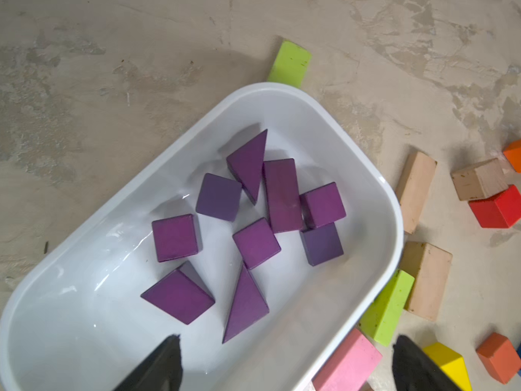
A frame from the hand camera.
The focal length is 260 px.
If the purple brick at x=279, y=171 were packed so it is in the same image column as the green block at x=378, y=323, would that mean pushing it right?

yes

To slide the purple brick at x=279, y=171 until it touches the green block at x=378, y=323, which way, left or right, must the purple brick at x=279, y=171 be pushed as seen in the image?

right

